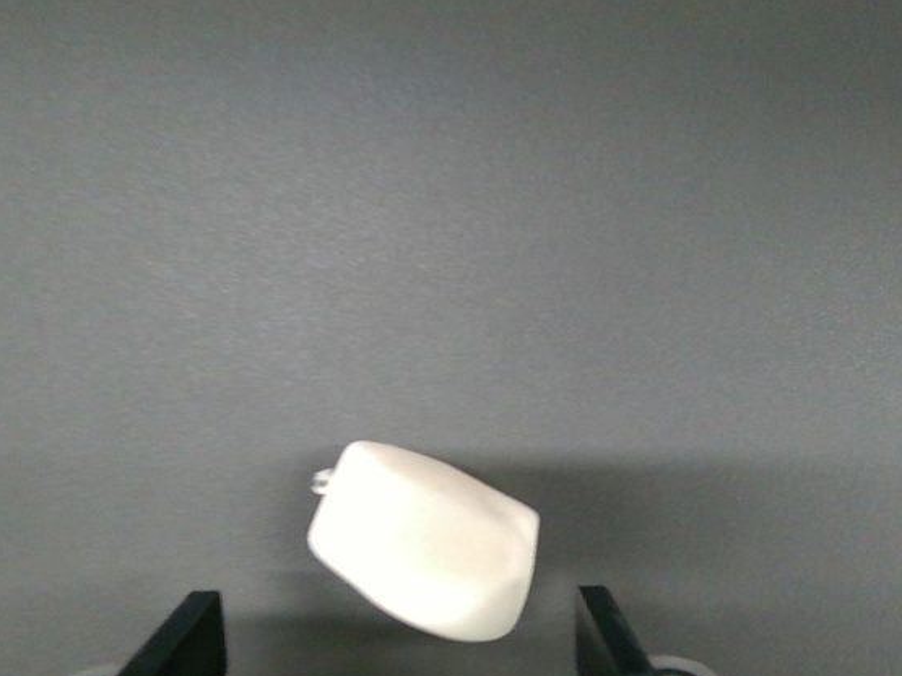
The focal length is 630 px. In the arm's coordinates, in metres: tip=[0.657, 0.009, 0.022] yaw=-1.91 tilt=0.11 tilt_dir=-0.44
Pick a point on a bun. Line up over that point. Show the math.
Bun: pixel (424, 541)
Spot straight below the gripper: (402, 631)
Error right in the image: about 0.007 m
Error up in the image: about 0.024 m
Image right, in the arm's axes = (cos(yaw), sin(yaw)) = (cos(-1.91), sin(-1.91)) = (-0.333, -0.943)
Image up, in the arm's axes = (-sin(yaw), cos(yaw)) = (0.943, -0.333)
Move = error right * image right + error up * image up = 0.007 * (-0.333, -0.943) + 0.024 * (0.943, -0.333) = (0.020, -0.015) m
Target = tip + move = (0.657, 0.009) + (0.020, -0.015) = (0.677, -0.006) m
Length of the move = sqrt(0.020^2 + (-0.015)^2) = 0.025 m
Lined up already (within 0.02 m)? 0.025 >= 0.02, so no
